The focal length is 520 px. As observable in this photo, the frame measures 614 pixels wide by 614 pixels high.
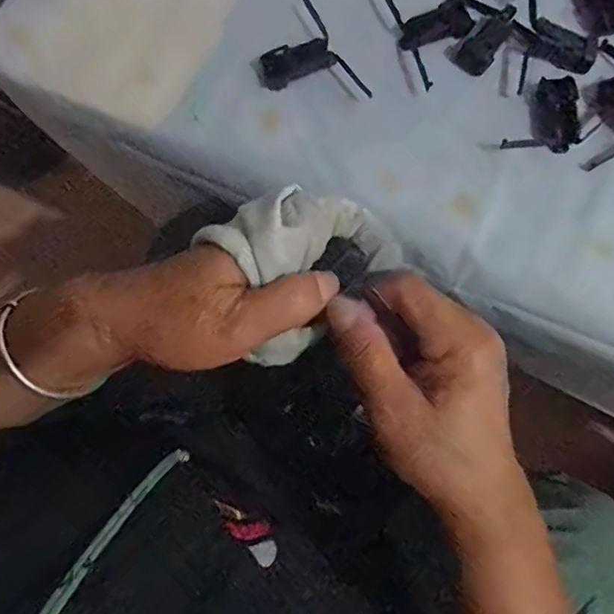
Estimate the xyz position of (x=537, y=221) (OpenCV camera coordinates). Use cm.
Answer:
(14.1, -5.2, 31.0)

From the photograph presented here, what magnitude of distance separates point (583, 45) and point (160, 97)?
27.5cm

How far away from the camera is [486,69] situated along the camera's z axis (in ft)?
1.096

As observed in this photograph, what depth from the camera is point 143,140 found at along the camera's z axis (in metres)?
0.331

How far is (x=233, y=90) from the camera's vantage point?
1.094 feet

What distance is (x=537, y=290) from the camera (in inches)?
12.08

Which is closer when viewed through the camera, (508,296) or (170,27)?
(508,296)

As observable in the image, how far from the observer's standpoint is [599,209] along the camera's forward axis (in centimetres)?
31.2

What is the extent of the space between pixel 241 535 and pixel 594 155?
29.9 centimetres

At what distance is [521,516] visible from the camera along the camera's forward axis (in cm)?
22.7

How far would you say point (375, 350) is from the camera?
22.8 cm

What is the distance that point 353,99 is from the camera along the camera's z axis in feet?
1.097

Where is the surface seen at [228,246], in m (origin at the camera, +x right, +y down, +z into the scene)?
(-0.033, -0.026, 0.221)

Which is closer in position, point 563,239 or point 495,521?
point 495,521

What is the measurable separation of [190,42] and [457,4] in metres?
0.178

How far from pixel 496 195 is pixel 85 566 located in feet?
0.925

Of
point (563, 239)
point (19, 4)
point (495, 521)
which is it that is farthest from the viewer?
point (19, 4)

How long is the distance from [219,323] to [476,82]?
24.0 centimetres

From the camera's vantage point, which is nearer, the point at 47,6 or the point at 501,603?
the point at 501,603

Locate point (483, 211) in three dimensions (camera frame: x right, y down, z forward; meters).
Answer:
(0.108, -0.058, 0.312)

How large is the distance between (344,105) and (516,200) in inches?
4.91

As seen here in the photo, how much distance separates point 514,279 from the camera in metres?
0.308

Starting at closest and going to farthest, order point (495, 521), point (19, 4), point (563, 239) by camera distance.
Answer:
point (495, 521)
point (563, 239)
point (19, 4)
